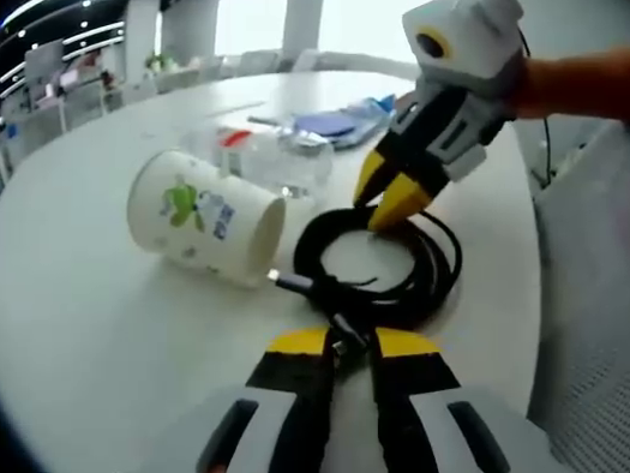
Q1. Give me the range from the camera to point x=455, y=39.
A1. Roughly 99 millimetres.

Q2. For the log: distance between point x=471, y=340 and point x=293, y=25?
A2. They're about 3458 millimetres apart.

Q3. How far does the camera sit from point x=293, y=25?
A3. Roughly 2336 millimetres from the viewpoint.

